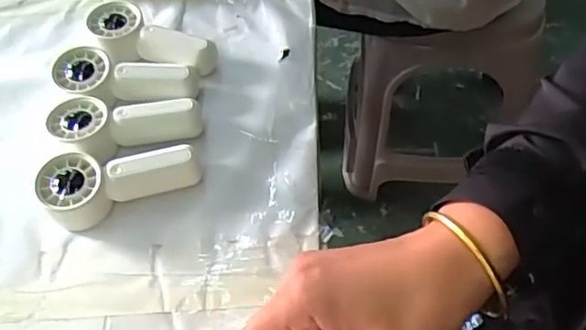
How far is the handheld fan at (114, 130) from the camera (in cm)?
44.1
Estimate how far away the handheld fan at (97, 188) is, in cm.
41.2
